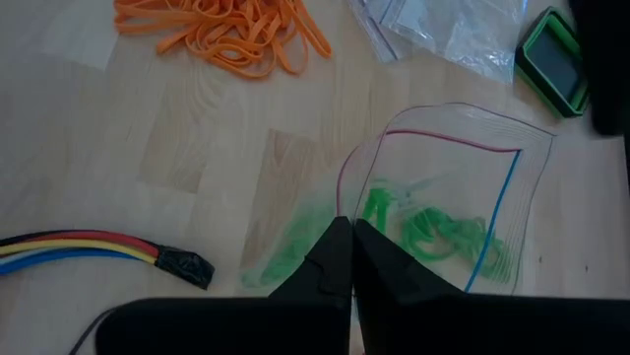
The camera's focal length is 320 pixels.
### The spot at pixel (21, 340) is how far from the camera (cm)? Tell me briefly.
About 19.1 centimetres.

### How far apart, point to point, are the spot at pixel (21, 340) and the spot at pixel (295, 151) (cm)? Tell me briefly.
Estimated: 21.6 centimetres.

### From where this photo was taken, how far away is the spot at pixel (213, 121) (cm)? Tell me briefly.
25.5 centimetres or so.

